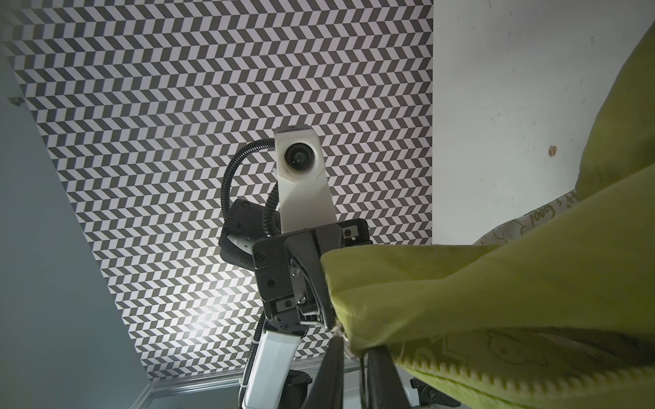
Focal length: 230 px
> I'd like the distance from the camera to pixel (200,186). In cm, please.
59.8
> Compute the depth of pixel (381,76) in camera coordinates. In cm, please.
56.0
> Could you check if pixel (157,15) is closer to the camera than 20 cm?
No.
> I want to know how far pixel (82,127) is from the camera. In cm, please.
54.2
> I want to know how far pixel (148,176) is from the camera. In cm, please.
58.3
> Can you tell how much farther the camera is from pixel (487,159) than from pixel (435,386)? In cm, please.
29.1
